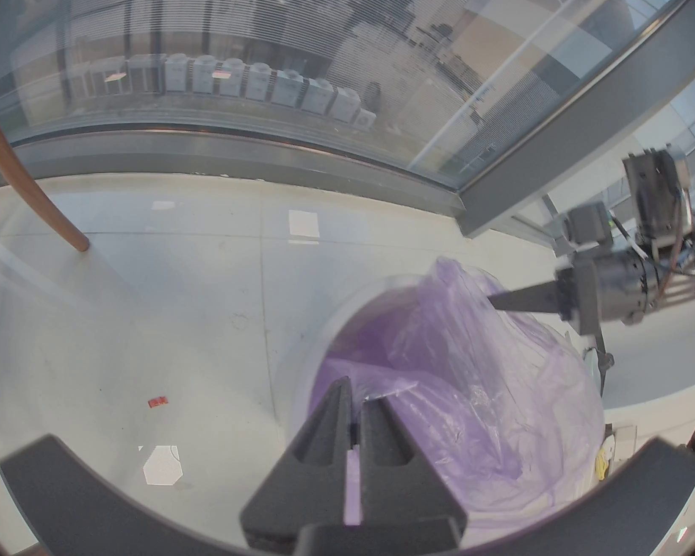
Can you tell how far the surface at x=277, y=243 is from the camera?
37.6 centimetres

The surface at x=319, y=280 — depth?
39.4 centimetres

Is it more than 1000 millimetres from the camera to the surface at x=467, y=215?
no

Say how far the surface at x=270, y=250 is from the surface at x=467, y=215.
64.1 centimetres

